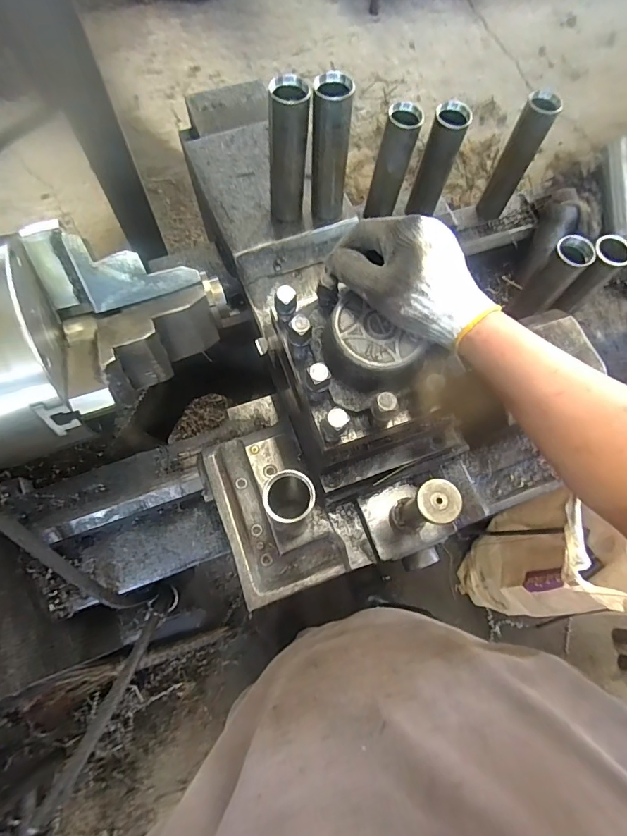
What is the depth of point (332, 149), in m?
0.522
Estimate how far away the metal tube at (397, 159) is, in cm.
59.7
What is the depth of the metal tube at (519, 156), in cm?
65.4
